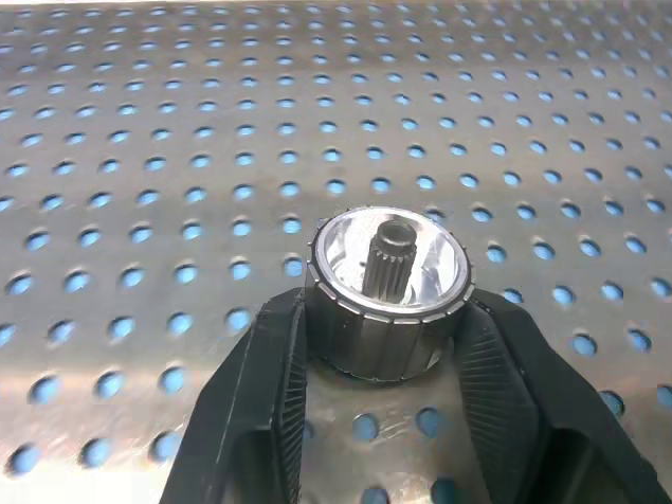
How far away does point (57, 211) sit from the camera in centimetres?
13.0

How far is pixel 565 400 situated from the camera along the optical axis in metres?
0.062

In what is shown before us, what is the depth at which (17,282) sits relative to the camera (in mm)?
114

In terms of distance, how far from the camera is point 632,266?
13.0 cm

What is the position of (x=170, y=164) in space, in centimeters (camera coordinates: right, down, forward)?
(-5.8, -3.1, 14.6)

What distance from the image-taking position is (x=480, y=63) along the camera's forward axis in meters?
0.196

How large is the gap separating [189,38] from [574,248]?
0.185 meters

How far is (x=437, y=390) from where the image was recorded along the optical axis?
0.102m

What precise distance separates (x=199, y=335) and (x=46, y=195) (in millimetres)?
76

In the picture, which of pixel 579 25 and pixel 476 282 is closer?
pixel 476 282

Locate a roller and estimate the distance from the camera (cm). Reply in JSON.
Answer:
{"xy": [387, 285], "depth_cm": 8.5}

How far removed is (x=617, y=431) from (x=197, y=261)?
0.345 ft

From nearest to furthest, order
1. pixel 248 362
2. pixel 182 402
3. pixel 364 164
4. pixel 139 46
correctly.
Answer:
pixel 248 362, pixel 182 402, pixel 364 164, pixel 139 46

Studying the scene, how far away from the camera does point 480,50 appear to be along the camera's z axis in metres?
0.202

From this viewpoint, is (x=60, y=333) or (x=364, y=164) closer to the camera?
(x=60, y=333)

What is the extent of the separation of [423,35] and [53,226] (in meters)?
0.183

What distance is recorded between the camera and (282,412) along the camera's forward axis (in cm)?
6.1

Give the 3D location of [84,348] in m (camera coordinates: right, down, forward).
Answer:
(-0.064, 0.025, 0.105)
